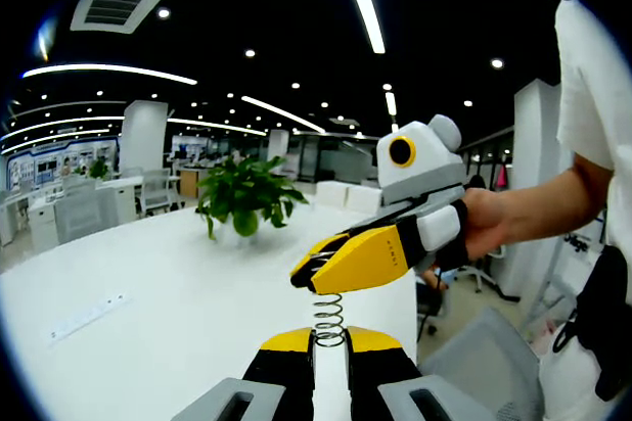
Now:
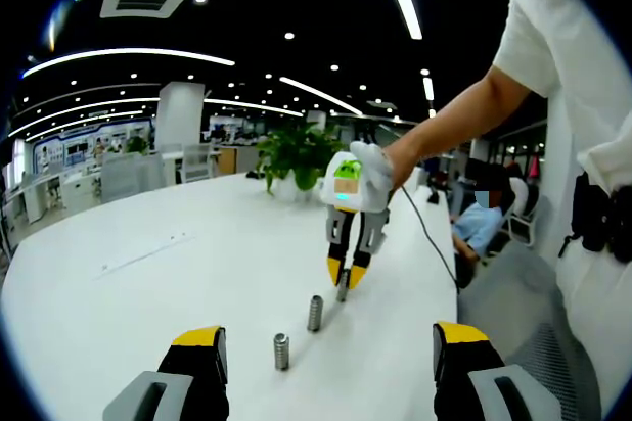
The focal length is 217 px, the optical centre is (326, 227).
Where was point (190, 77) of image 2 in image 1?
[154, 95]
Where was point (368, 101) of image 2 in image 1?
[331, 119]
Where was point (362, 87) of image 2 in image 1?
[324, 104]
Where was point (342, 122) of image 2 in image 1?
[305, 140]
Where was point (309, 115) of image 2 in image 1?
[272, 135]
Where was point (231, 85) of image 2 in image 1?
[194, 104]
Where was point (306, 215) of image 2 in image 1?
[248, 265]
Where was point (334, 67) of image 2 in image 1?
[296, 85]
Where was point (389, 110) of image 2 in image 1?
[351, 127]
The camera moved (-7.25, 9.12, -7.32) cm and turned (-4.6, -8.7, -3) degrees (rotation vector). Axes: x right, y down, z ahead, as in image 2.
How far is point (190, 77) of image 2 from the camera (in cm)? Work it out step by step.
In image 1: (154, 95)
Lens distortion: too large to triangulate
Depth ≈ 372.3 cm
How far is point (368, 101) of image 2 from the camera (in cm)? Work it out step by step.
In image 1: (331, 119)
Lens distortion: too large to triangulate
Depth ≈ 541.2 cm
